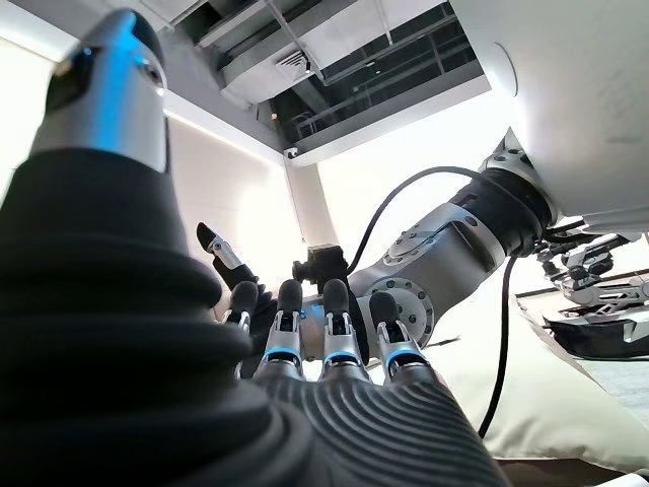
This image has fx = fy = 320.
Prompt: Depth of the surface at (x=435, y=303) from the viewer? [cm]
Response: It's 21.5 cm away.

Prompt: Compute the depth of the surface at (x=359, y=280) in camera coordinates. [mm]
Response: Roughly 233 mm from the viewpoint.

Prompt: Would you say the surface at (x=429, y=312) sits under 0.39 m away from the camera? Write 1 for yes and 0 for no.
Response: 1

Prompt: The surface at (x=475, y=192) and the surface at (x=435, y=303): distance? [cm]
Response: It's about 10.1 cm.

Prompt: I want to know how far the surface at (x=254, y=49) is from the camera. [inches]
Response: About 133.2 in.

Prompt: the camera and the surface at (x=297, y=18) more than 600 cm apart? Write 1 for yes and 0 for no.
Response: 0

